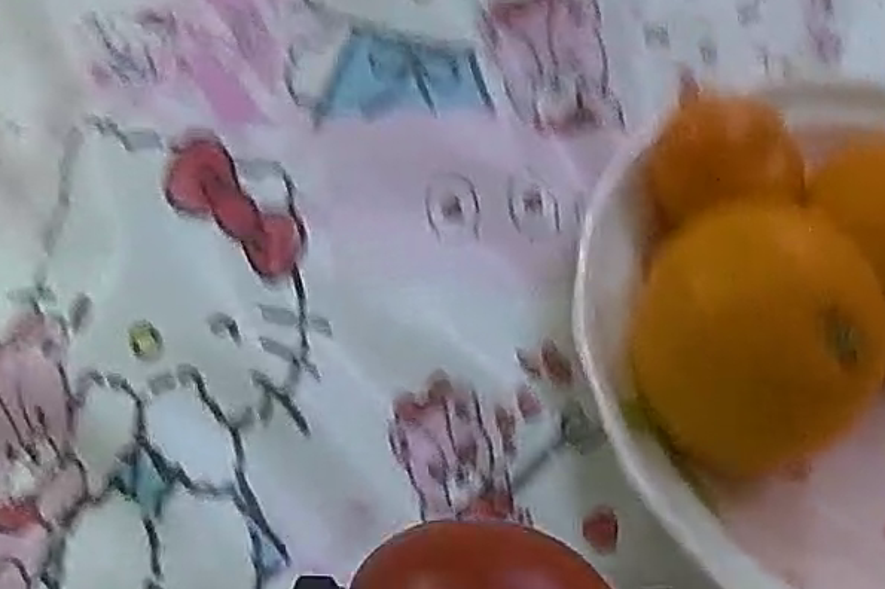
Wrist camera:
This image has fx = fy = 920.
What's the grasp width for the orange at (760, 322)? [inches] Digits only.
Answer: 2.4
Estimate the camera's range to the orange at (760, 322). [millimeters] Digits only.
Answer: 188
